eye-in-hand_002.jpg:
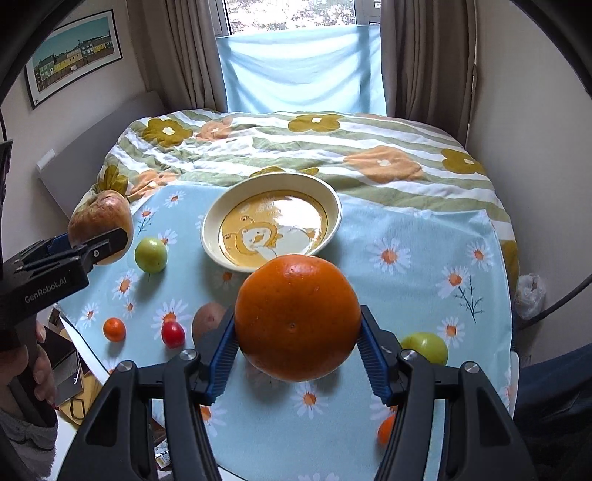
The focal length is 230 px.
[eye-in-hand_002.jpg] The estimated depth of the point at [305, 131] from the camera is 0.949 metres.
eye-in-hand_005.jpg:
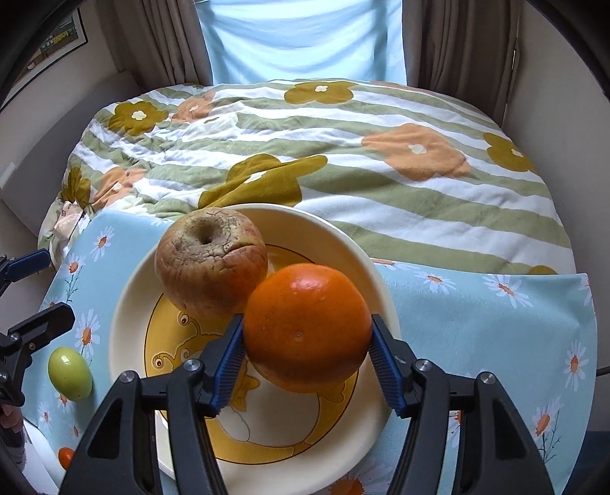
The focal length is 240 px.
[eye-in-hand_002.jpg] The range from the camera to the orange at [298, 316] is 0.084 metres.
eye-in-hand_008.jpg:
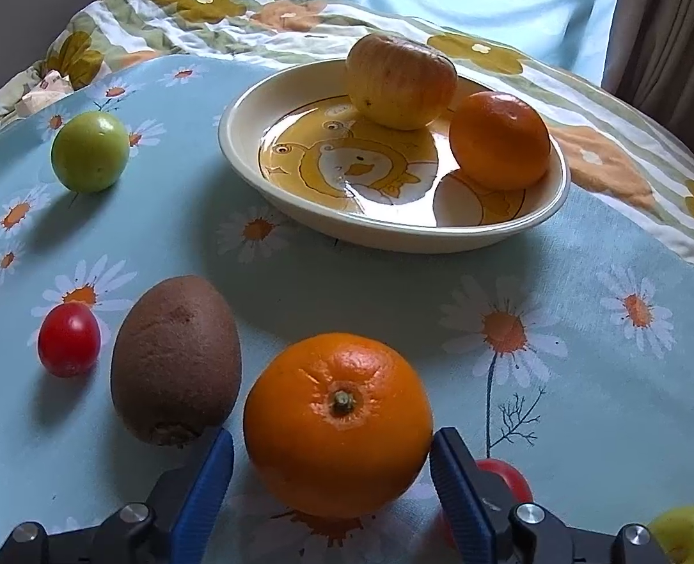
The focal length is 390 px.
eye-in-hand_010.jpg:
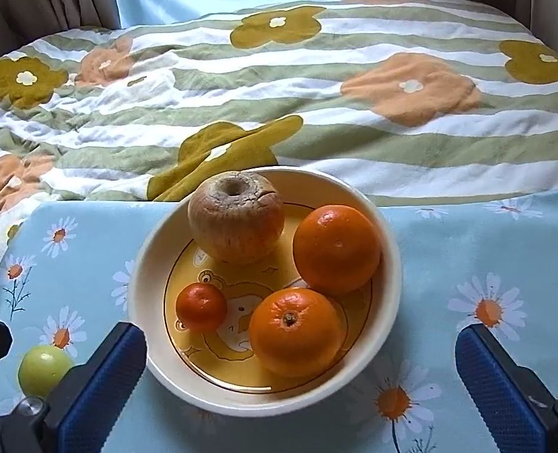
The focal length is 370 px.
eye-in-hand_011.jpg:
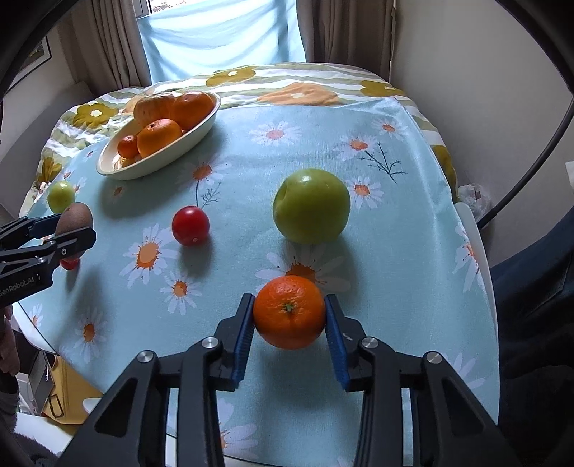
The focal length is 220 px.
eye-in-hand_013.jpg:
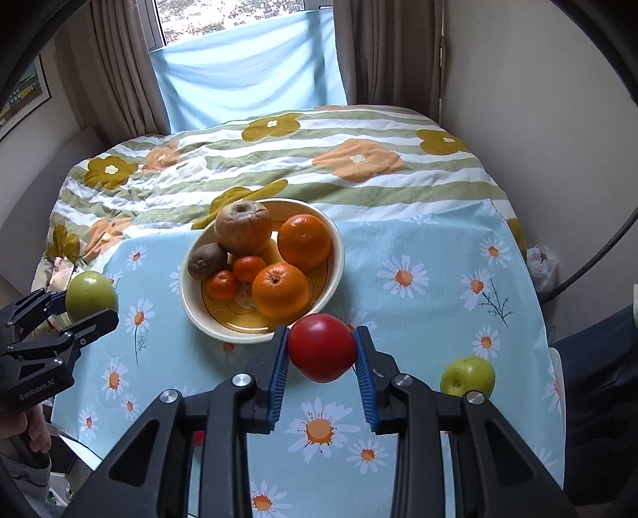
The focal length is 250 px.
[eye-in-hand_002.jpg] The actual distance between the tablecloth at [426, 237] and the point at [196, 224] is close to 0.375 metres.
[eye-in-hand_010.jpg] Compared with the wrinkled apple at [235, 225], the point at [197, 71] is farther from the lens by 0.630 metres.
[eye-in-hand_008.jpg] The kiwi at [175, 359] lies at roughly 0.113 metres from the camera.
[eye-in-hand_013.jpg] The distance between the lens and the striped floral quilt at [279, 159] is 0.778 metres.
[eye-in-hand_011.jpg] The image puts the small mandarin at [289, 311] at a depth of 0.099 metres.
